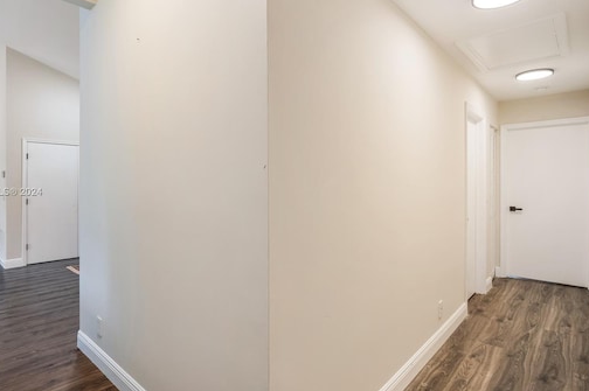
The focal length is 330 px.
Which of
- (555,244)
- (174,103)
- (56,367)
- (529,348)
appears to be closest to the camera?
(174,103)

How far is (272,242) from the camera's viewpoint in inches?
47.9

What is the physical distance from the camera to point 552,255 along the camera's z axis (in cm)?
453

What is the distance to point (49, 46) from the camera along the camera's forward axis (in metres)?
4.39

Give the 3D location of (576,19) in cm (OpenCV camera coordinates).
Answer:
(191, -121, 243)

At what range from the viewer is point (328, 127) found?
153 centimetres

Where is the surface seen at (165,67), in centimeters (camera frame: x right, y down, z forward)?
(-66, -65, 162)

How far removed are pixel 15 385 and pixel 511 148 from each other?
5.73 m

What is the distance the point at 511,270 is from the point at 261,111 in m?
4.87

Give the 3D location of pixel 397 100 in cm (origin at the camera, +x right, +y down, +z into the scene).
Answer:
(64, -60, 215)

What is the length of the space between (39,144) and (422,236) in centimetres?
592

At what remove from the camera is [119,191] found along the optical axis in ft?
6.56

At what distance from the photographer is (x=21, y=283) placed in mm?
4107

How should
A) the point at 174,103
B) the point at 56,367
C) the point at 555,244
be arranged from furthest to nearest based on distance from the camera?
the point at 555,244
the point at 56,367
the point at 174,103

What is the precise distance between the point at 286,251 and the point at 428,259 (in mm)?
1642

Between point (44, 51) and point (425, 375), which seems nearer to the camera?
point (425, 375)

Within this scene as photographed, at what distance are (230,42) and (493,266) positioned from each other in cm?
470

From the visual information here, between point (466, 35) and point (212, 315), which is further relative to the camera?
point (466, 35)

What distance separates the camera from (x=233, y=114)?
1.30 m

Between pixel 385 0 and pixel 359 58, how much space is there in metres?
0.54

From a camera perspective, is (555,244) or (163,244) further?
(555,244)

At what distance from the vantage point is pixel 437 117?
8.92 feet

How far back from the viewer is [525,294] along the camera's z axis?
410cm
